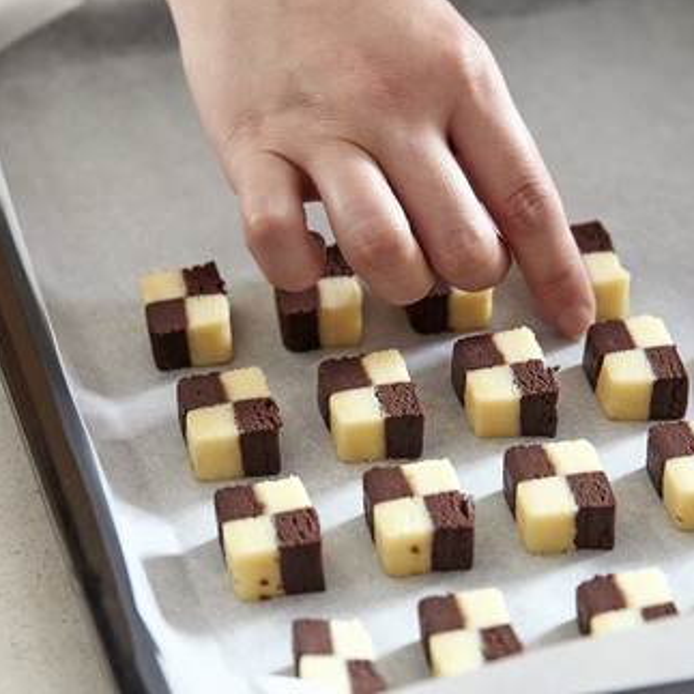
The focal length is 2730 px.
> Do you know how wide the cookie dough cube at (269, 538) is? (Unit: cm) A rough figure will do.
~3 centimetres
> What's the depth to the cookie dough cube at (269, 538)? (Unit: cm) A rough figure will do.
~62 centimetres
